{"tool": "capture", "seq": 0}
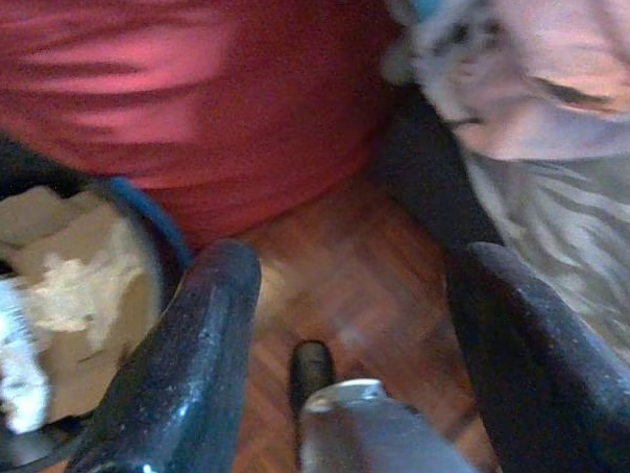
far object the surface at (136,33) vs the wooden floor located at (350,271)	the wooden floor located at (350,271)
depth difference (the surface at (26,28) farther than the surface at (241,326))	13.5 centimeters
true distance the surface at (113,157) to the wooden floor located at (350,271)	39.6 centimeters
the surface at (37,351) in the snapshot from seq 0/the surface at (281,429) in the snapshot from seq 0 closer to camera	the surface at (37,351) in the snapshot from seq 0
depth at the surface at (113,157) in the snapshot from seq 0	35.4 centimeters
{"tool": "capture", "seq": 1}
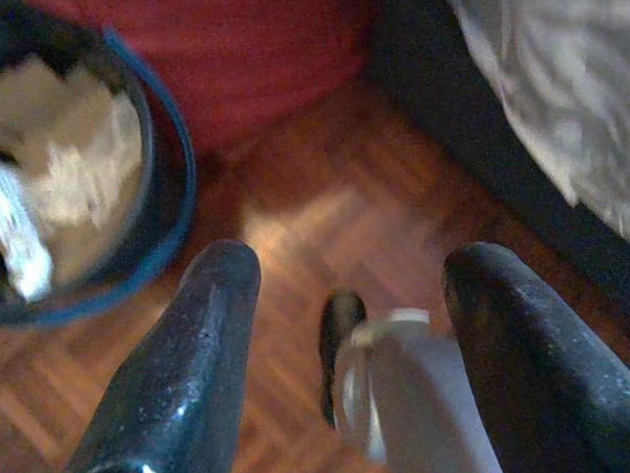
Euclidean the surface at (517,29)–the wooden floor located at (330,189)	34.8 centimeters
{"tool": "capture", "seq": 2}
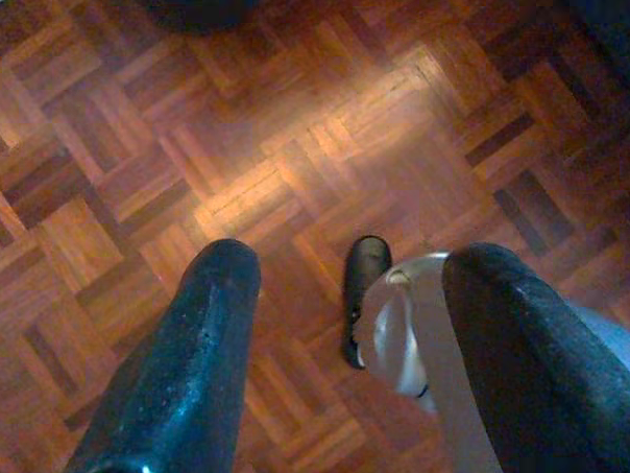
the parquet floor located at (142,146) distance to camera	66.2 centimeters
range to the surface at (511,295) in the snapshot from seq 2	7.5 centimeters
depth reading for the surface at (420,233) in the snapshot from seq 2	65.3 centimeters
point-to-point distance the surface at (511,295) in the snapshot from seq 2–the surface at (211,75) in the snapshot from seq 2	66.9 centimeters
